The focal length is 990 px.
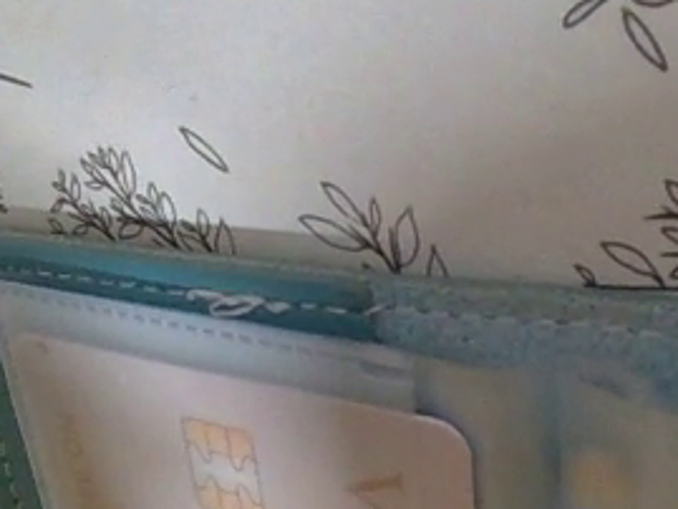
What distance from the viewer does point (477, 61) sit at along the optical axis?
0.08 metres

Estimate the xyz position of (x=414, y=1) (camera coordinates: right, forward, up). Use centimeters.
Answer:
(0.6, 7.7, 1.9)

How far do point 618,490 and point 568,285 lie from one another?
17mm

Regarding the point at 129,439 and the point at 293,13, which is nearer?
the point at 293,13

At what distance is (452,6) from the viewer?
0.08m

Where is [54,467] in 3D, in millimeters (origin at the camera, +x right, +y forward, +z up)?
(-33, 115, -25)

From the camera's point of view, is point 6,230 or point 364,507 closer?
point 364,507

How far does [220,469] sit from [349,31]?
45 millimetres

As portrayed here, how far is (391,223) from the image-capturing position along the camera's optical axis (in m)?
0.09

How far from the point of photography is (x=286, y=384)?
3.56 inches

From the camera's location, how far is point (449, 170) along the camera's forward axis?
81mm

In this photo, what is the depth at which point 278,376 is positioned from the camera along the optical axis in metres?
0.09

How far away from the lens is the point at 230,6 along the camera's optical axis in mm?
86

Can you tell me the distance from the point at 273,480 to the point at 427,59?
4.3 cm

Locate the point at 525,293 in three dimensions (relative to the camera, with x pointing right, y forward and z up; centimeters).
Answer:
(1.5, 8.0, -0.3)

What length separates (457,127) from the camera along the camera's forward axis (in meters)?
0.08

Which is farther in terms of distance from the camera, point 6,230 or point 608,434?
point 6,230

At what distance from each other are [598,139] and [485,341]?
0.061ft

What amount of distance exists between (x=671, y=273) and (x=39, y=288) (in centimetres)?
6.5

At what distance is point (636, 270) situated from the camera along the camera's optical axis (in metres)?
0.07
